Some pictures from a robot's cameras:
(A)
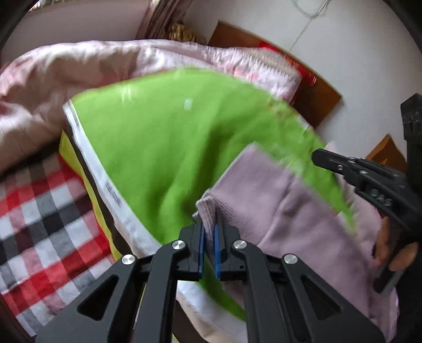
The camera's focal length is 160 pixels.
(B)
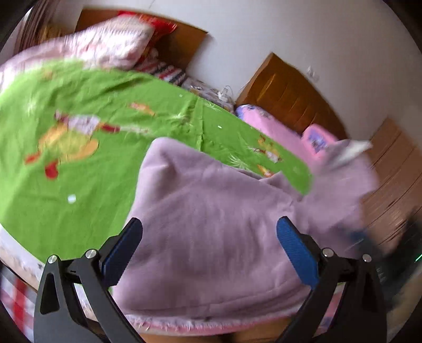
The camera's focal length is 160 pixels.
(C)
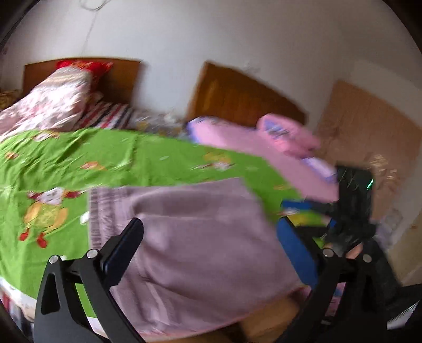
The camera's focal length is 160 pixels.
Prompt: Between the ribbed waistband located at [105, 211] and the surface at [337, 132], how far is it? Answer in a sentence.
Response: My estimate is 3200 mm.

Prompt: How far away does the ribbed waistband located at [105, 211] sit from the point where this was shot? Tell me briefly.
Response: Depth: 170 mm.

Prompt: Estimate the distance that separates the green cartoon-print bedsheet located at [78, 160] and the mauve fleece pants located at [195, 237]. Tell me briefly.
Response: About 335 mm apart.

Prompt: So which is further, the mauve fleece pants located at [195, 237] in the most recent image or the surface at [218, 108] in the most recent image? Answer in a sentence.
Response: The surface at [218, 108] in the most recent image is further.

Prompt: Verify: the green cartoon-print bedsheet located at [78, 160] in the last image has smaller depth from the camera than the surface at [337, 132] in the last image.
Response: Yes

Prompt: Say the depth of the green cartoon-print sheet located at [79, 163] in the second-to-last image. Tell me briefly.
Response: 152 mm.

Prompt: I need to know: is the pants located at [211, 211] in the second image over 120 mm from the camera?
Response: Yes

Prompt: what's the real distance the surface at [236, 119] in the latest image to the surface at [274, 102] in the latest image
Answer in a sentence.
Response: My estimate is 610 mm.

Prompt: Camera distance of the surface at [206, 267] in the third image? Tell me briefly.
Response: 169 mm.

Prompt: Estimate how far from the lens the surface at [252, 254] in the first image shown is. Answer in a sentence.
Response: The camera is 70 mm from the surface at [252, 254] in the first image shown.

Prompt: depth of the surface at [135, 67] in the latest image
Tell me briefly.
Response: Estimated at 1142 mm.

